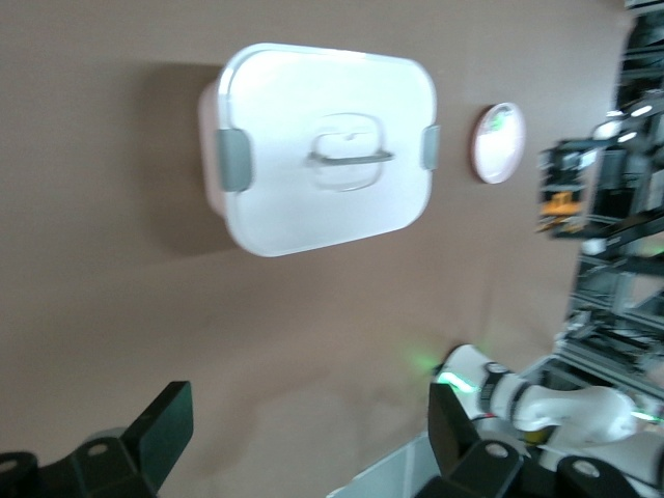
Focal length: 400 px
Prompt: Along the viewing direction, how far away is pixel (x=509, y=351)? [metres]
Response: 1.28 metres.

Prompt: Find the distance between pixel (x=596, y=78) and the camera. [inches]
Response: 46 inches.

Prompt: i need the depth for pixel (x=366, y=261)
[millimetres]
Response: 797 millimetres.

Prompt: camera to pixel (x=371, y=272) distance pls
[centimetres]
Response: 81 centimetres.

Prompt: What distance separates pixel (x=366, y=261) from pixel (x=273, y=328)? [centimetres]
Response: 23 centimetres.

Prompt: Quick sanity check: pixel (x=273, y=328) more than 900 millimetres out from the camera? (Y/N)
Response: N.

